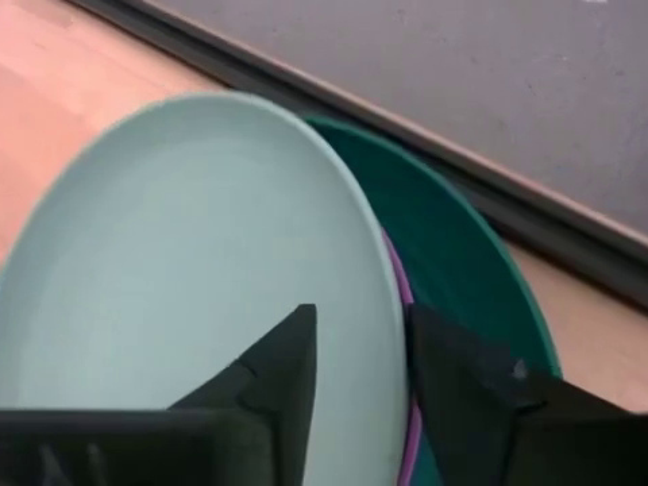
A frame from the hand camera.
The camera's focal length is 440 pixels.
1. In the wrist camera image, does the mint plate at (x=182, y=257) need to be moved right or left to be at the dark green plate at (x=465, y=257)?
Right
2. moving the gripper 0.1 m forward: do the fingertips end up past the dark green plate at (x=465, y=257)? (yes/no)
Yes
